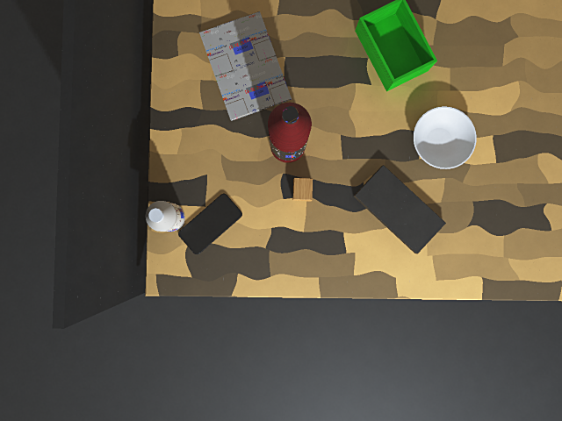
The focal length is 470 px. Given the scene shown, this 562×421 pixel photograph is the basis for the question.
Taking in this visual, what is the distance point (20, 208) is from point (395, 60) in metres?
1.45

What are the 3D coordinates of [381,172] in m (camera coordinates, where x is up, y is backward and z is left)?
(0.093, -1.149, -0.244)

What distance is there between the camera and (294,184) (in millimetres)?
1132

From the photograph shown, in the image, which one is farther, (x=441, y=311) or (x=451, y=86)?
(x=441, y=311)

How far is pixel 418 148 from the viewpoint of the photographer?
115.2 cm

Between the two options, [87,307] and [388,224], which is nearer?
[87,307]

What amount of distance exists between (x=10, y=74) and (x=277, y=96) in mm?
1232

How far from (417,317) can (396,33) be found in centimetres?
104.5

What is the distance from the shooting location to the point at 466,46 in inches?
46.87

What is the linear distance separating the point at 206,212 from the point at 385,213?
17.20 inches

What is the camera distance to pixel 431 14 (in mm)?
1194

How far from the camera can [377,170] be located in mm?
1176

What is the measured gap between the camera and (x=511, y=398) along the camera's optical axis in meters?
1.75

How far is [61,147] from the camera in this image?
2.712 ft

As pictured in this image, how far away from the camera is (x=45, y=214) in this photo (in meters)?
1.78

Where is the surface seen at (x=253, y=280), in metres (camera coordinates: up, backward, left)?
(-0.172, -1.163, 0.068)

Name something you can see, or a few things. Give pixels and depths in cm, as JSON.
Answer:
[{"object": "block", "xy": [302, 189], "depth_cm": 113.1}, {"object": "bowl", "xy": [444, 138], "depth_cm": 117.6}]

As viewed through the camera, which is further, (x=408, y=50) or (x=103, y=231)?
(x=408, y=50)
